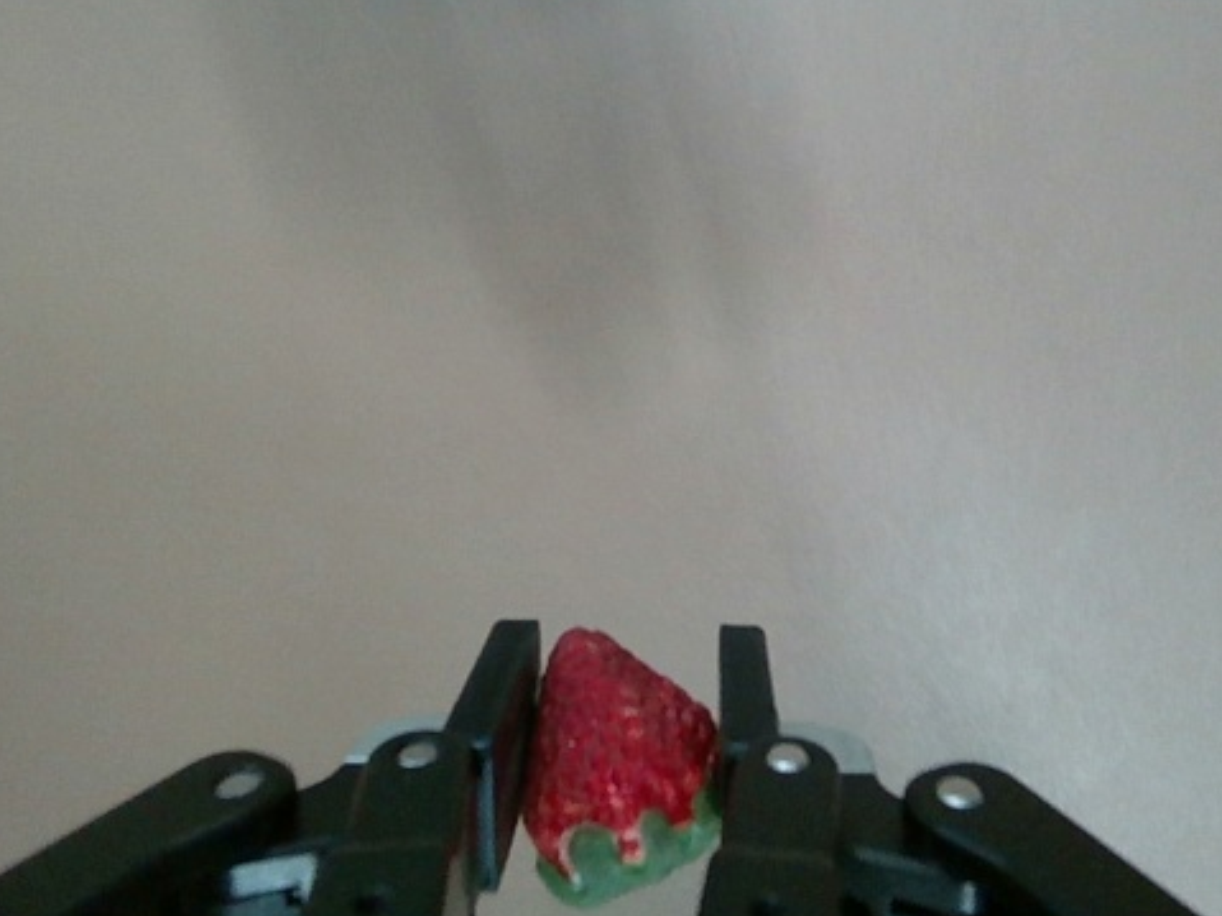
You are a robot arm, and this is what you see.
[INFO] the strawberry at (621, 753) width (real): 2.5 centimeters
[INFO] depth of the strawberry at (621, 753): 12.8 centimeters
